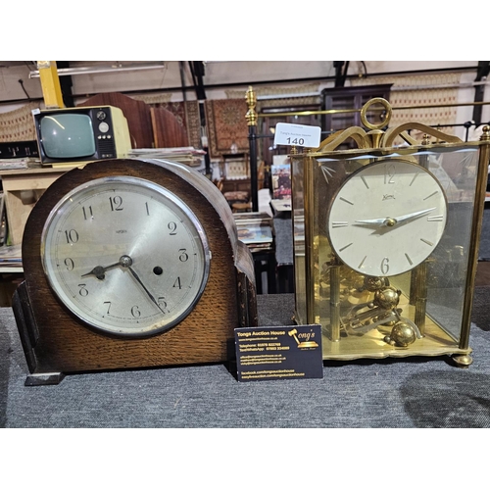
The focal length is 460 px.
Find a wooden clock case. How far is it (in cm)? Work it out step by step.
Pixel: (168, 347)
Edges: (19, 331), (244, 245)
Size in pixels = sqrt((244 - 19)^2 + (331 - 245)^2) = 241 px
Real size: about 24.7 cm
Depth = focal length * real size / size in pixels = 460 * 24.7 / 241 = 47.1 cm
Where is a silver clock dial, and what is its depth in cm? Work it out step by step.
Pixel: (125, 255)
Edges: (49, 216), (200, 294)
Size in pixels = sqrt((200 - 49)^2 + (294 - 216)^2) = 170 px
Real size: about 16.8 cm
Depth = focal length * real size / size in pixels = 460 * 16.8 / 170 = 45.5 cm
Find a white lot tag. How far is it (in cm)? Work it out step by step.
Pixel: (297, 135)
Edges: (275, 133), (319, 136)
Size in pixels = sqrt((319 - 275)^2 + (136 - 133)^2) = 44 px
Real size: about 4.3 cm
Depth = focal length * real size / size in pixels = 460 * 4.3 / 44 = 45.0 cm
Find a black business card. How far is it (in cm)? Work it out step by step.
Pixel: (278, 353)
Edges: (236, 354), (320, 351)
Size in pixels = sqrt((320 - 236)^2 + (354 - 351)^2) = 84 px
Real size: about 8.5 cm
Depth = focal length * real size / size in pixels = 460 * 8.5 / 84 = 46.5 cm
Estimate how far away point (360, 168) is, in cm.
44.1
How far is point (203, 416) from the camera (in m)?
0.434
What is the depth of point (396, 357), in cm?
48.1
